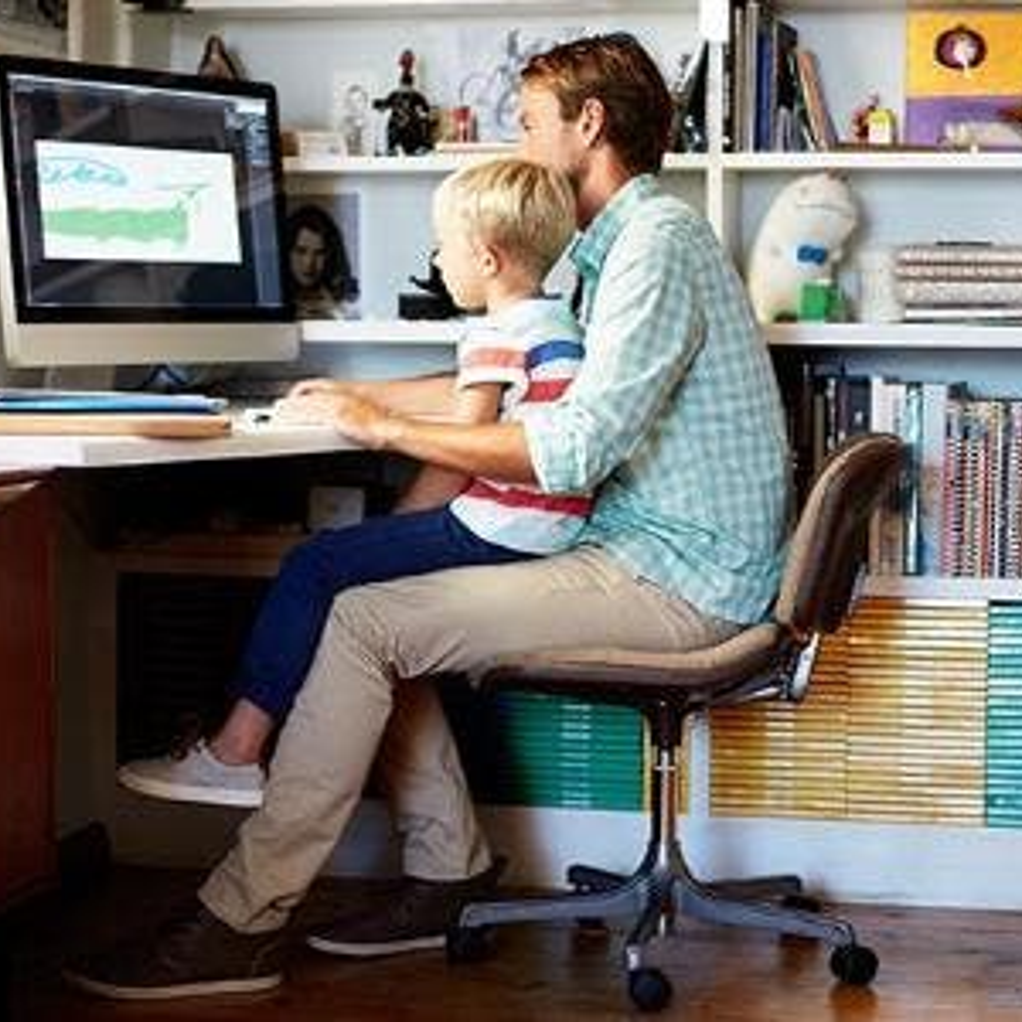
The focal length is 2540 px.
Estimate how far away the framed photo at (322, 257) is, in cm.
438.7
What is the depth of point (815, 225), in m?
4.11
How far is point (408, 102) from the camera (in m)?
4.23
